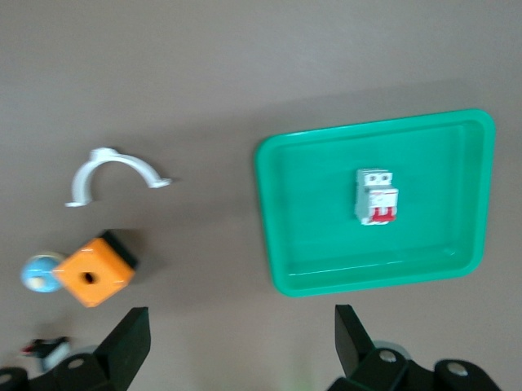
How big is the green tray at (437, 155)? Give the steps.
Physical size ≈ 33.8 cm
Edge pixels: (263, 219), (489, 189)
Size in the image = √((489 − 263)² + (219 − 189)²) = 228 px
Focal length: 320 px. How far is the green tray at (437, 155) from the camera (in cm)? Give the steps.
Depth = focal length × physical size / size in the image = 320 × 33.8 / 228 = 47.4 cm
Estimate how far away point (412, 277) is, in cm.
50.5
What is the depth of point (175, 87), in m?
0.436
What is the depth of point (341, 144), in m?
0.464
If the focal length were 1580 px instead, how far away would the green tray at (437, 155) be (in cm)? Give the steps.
Depth = focal length × physical size / size in the image = 1580 × 33.8 / 228 = 234.2 cm
